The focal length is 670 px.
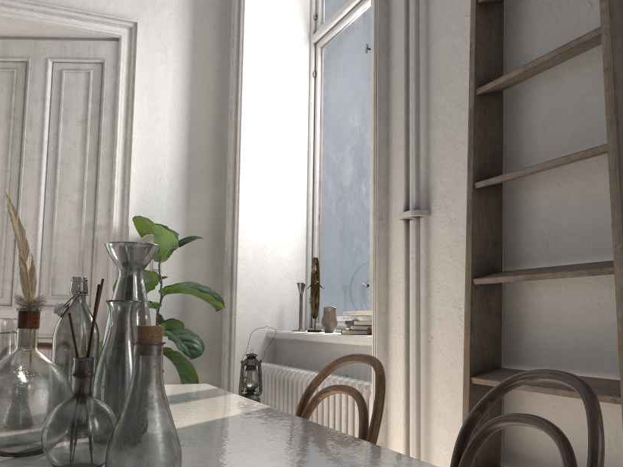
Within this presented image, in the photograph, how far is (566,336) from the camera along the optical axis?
62.5 inches

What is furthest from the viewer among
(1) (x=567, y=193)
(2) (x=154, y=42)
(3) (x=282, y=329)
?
(2) (x=154, y=42)

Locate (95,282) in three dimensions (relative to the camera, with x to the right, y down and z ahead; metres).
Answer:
(-1.34, 0.31, 4.21)

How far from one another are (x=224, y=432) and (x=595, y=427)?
685 mm

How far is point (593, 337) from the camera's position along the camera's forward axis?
4.96 ft

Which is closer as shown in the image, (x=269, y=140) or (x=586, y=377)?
(x=586, y=377)

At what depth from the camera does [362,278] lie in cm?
370

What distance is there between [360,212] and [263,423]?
241 centimetres

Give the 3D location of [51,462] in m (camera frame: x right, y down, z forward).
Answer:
(-0.37, 0.32, 0.94)

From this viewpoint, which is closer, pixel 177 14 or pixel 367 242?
pixel 367 242

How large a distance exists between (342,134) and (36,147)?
1954 millimetres

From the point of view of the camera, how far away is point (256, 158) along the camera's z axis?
169 inches

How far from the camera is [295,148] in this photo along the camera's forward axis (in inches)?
173

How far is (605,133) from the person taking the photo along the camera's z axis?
1.52m

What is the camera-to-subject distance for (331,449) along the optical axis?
3.81 feet

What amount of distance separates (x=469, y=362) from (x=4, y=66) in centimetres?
386

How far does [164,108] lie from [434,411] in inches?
121

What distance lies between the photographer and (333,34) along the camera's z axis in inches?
168

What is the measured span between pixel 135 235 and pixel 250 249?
75 centimetres

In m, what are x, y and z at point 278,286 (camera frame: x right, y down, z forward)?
(-0.21, 0.34, 4.24)

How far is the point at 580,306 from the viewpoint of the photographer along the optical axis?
61.1 inches

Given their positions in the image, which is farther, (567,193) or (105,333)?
(567,193)

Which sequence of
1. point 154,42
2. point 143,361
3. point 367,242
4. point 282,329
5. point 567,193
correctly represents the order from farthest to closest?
point 154,42 > point 282,329 > point 367,242 > point 567,193 > point 143,361
